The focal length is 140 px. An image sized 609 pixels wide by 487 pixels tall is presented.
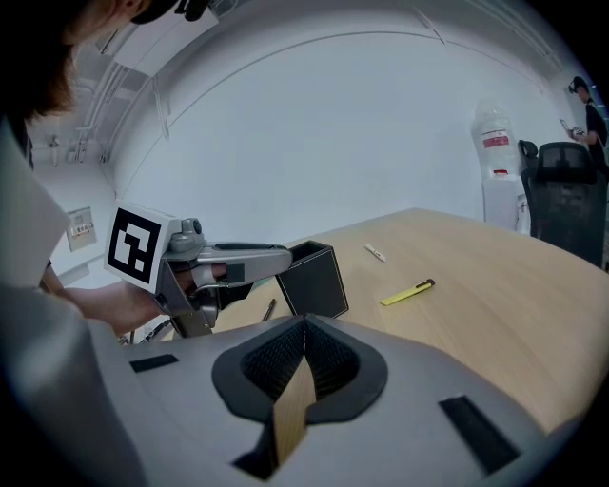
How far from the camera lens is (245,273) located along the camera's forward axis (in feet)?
0.447

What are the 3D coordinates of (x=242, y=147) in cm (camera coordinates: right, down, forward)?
(-41.2, -62.4, 80.1)

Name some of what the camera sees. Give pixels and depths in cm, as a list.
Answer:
- white pen (375, 252): 37.8 cm
- yellow pen (407, 293): 19.8 cm
- dark pen (269, 310): 28.2 cm
- black square pen holder (314, 282): 19.0 cm

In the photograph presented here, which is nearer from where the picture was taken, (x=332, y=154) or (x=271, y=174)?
(x=332, y=154)

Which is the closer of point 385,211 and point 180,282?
point 180,282

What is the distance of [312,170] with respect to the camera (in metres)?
0.786

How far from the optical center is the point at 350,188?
0.782 m

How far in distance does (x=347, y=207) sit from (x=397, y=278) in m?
0.635

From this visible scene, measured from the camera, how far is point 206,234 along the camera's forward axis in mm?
1042

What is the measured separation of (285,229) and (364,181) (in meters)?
0.564

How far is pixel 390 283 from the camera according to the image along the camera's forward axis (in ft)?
0.797

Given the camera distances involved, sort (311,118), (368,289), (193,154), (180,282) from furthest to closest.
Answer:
(193,154) > (311,118) > (368,289) > (180,282)

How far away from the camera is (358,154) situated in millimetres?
715

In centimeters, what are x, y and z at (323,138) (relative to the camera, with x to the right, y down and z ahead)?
(10.4, -60.2, 71.9)

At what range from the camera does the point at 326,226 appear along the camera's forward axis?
34.31 inches

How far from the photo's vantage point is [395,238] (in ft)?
1.416

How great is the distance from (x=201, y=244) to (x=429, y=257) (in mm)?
420

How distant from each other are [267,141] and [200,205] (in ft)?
2.353
